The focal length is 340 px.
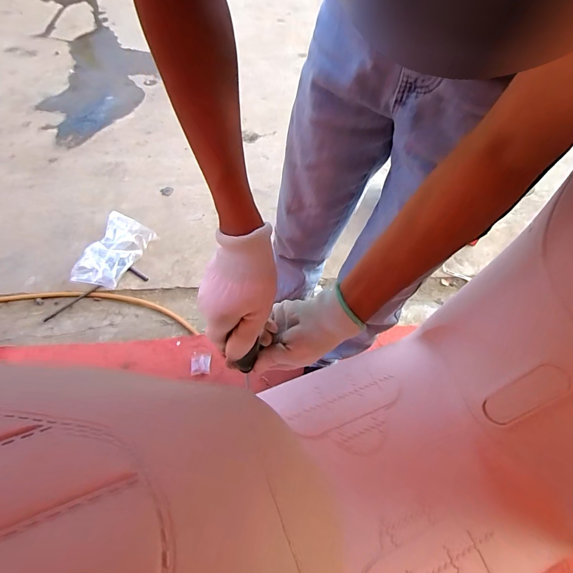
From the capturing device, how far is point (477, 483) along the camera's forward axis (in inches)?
18.84

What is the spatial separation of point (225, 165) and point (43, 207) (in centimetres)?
145.9

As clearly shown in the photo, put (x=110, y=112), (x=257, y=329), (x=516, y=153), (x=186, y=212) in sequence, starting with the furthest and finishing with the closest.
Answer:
(x=110, y=112) → (x=186, y=212) → (x=257, y=329) → (x=516, y=153)

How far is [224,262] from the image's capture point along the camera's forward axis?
0.298m

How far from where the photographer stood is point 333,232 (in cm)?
61.2

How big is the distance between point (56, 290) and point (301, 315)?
3.641ft

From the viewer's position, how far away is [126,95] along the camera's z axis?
195.6 cm

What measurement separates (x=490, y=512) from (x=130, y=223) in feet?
4.284

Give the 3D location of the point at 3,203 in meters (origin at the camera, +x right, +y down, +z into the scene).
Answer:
(-1.155, -0.339, 1.376)

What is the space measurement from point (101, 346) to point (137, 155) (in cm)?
104.2

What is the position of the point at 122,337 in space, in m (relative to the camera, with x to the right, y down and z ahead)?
(-0.494, 0.155, 1.014)

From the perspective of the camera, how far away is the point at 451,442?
1.667 ft

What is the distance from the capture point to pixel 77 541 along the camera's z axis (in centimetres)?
40.4

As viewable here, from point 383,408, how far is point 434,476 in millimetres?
109

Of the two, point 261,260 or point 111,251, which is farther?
point 111,251

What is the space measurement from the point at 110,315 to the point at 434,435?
0.972 meters

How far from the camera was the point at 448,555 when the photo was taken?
0.418 m

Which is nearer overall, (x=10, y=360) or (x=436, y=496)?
(x=436, y=496)

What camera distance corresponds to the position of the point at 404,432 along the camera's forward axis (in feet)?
1.681

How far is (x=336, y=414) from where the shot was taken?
516 mm

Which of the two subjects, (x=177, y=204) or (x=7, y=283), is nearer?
(x=7, y=283)

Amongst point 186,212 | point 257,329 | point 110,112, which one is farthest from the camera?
point 110,112

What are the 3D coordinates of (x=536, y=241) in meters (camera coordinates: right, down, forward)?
(0.333, -0.060, 0.450)
